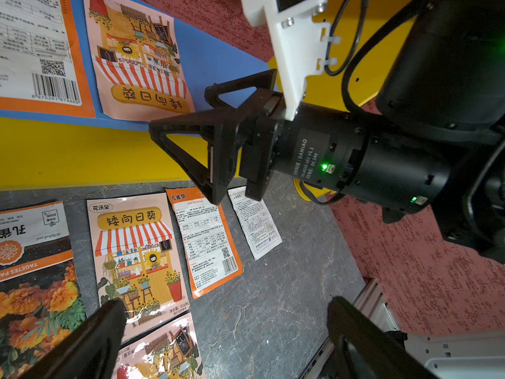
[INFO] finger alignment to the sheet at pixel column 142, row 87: Left: 9 centimeters, then up: 7 centimeters
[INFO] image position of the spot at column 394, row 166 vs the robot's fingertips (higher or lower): Higher
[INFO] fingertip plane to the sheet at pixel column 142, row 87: 19 centimeters
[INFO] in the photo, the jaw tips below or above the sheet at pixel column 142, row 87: Below
